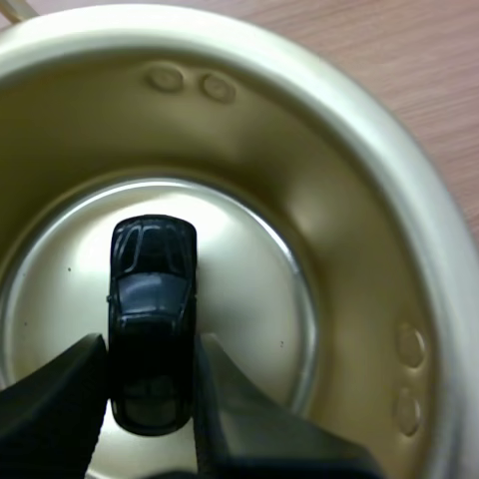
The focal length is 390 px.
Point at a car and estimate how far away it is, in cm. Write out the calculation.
Position in the image: (153, 254)
Edge pixels: (149, 435), (154, 215)
Span in pixels = √((154 − 149)² + (435 − 215)²) = 220 px
Real span ≈ 6.6 cm
Depth = focal length × real span / span in pixels = 390 × 6.6 / 220 = 11.7 cm
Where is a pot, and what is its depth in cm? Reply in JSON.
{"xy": [86, 119], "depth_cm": 12.4}
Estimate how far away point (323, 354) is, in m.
0.137
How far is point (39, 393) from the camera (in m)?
0.076
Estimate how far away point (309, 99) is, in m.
0.092
